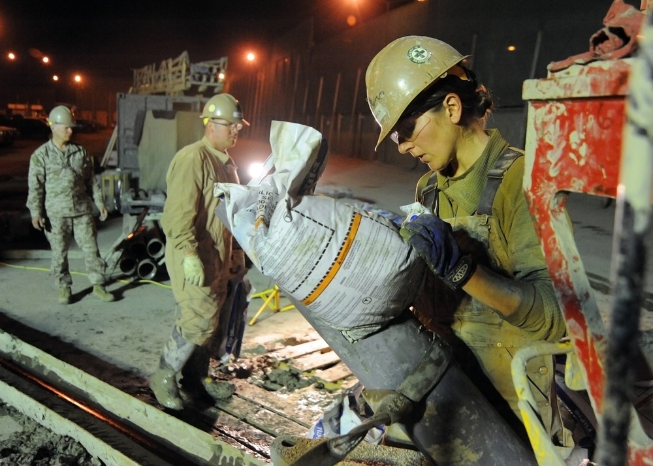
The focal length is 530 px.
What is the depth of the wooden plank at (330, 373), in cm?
444.9
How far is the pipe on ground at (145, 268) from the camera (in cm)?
692.2
